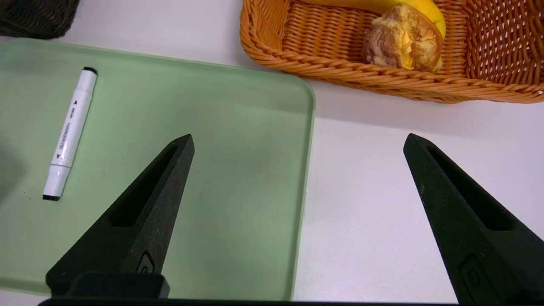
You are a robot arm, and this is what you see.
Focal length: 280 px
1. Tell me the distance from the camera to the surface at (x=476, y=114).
approximately 33.5 cm
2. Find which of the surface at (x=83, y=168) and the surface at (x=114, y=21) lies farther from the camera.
the surface at (x=114, y=21)
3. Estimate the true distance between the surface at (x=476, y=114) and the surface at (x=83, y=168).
approximately 46.4 cm
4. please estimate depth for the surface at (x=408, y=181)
approximately 31.3 cm
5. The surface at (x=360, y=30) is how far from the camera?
approximately 34.0 cm
